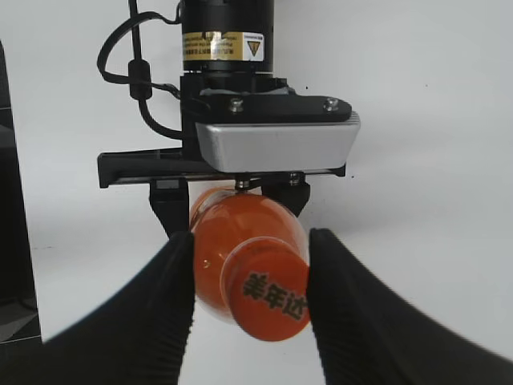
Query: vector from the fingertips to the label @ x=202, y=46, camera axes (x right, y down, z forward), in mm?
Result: (-30, -99, 99)
